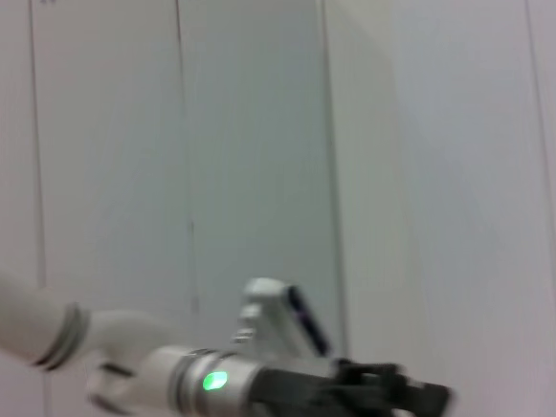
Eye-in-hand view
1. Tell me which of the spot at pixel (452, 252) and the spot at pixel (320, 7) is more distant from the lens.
spot at pixel (320, 7)
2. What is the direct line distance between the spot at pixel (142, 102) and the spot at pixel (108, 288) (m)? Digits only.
0.48
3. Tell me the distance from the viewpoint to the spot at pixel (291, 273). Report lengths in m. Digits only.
1.48
